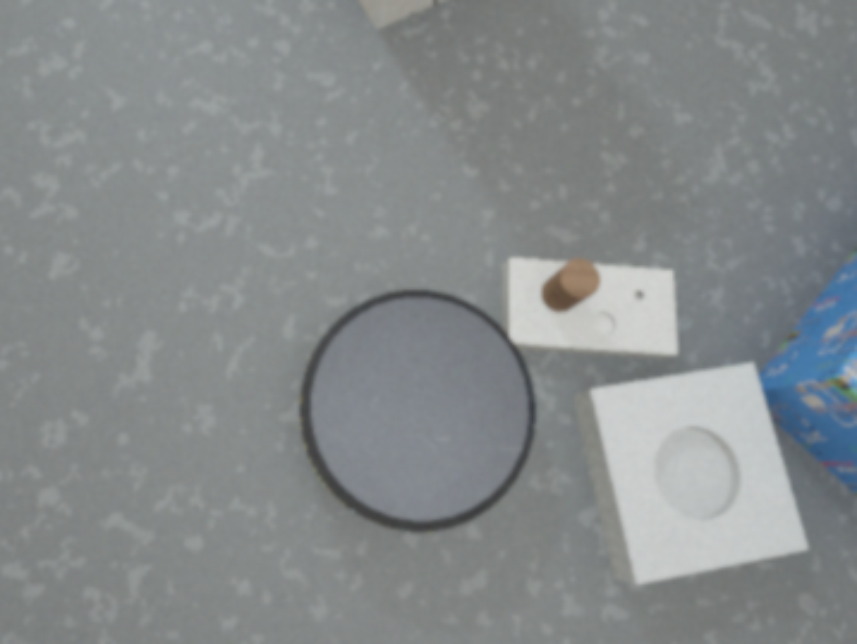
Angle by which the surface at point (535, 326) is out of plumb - 90 deg
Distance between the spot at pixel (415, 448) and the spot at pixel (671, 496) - 10.4 cm
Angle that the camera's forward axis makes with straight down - 14 deg
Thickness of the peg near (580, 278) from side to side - 1.5 cm
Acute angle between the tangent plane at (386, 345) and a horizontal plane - 0 deg
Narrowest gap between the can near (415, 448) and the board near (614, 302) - 0.4 cm
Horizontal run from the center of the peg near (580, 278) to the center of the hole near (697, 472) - 8.3 cm
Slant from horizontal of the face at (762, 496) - 0 deg
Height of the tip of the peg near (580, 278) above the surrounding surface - 2.6 cm
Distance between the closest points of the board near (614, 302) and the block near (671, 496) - 0.8 cm
